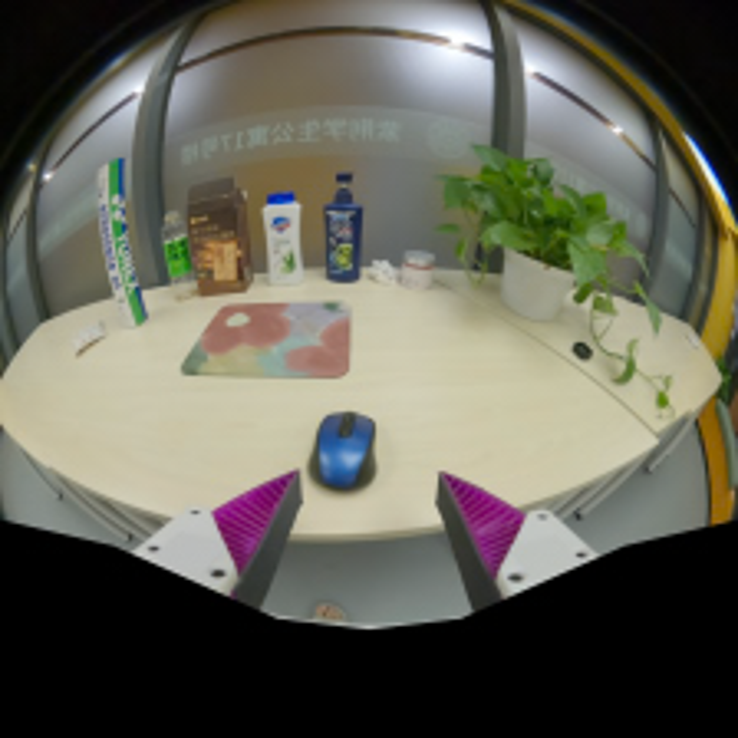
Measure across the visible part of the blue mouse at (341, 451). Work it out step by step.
Actual size: about 5.3 cm
Opposite edges: (314, 451), (373, 451)
Apparent size = 373 - 314 = 59 px
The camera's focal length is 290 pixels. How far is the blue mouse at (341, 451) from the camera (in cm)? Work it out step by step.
Depth = focal length * actual size / apparent size = 290 * 5.3 / 59 = 26.1 cm
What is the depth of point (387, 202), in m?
0.667
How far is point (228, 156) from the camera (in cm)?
52.1
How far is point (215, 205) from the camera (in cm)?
43.5
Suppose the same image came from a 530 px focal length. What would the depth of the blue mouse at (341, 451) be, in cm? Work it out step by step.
Depth = focal length * actual size / apparent size = 530 * 5.3 / 59 = 47.6 cm
